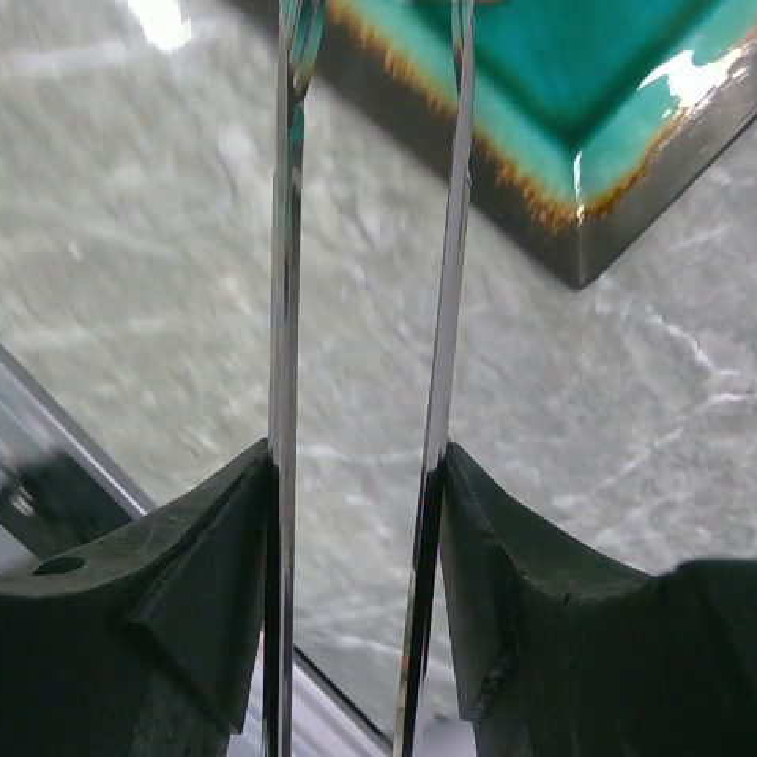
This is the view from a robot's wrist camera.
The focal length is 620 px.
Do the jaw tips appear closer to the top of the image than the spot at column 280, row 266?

no

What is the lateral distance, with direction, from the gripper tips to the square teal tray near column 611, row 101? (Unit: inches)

right: 3.9 inches

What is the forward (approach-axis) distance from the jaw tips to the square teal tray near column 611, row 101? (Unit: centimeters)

16.9 centimeters

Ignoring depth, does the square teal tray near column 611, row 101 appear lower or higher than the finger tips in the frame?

higher

